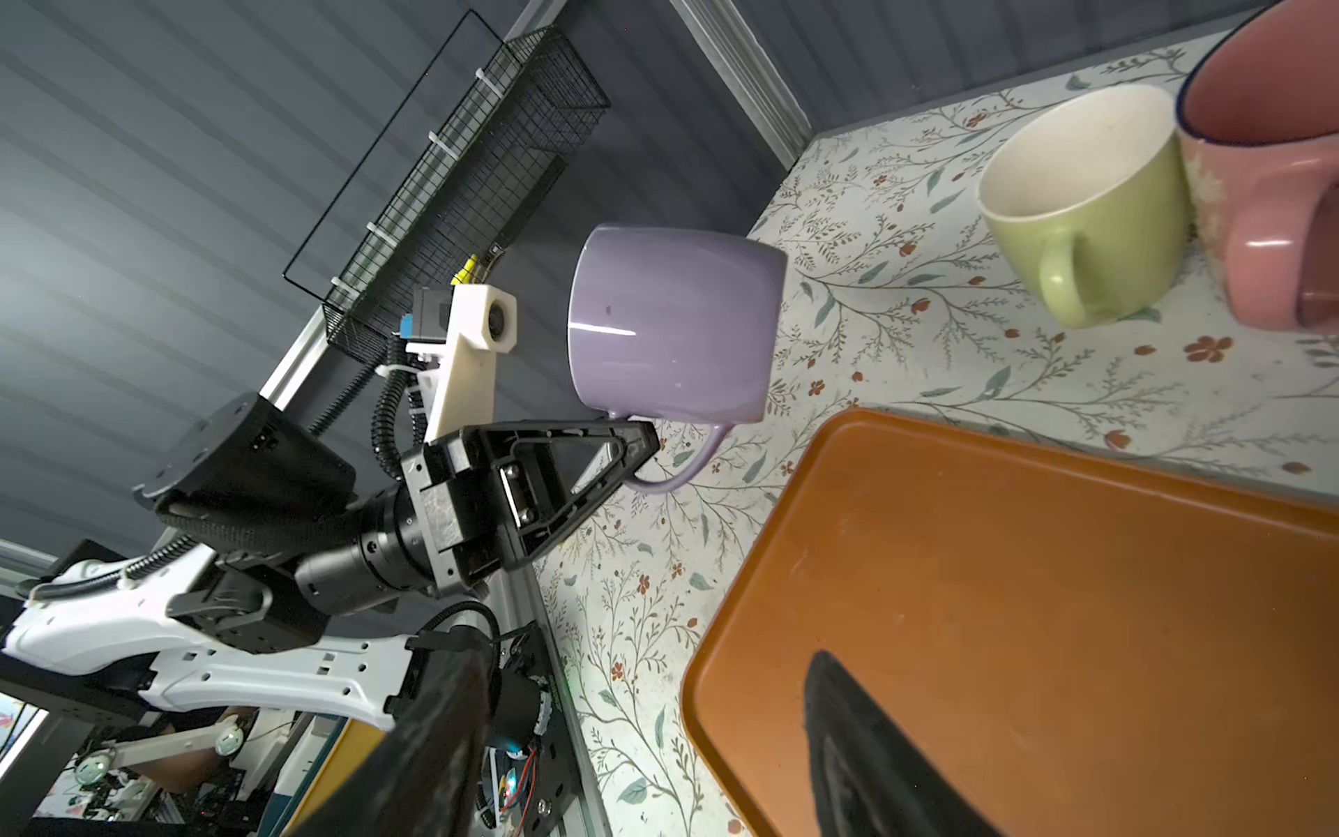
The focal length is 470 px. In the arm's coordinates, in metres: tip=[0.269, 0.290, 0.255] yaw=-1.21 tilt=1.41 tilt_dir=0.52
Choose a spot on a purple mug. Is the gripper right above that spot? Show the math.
Purple mug: at (674, 319)
Spot straight below the gripper: below the image
Gap right in the image ≈ 0.013 m
Gap up in the image ≈ 0.123 m
Image right, in the arm's axes = (cos(yaw), sin(yaw)) = (cos(-1.21), sin(-1.21)) = (0.353, -0.936)
Image up, in the arm's axes = (-sin(yaw), cos(yaw)) = (0.936, 0.353)
Move = gap right × image right + gap up × image up = 0.013 × (0.353, -0.936) + 0.123 × (0.936, 0.353) = (0.120, 0.031) m
Goal = tip + move = (0.269, 0.290) + (0.120, 0.031) = (0.389, 0.321) m
Length of the move = √(0.120² + 0.031²) = 0.124 m
Lined up (within 0.02 m)? 0.124 ≥ 0.02, so no
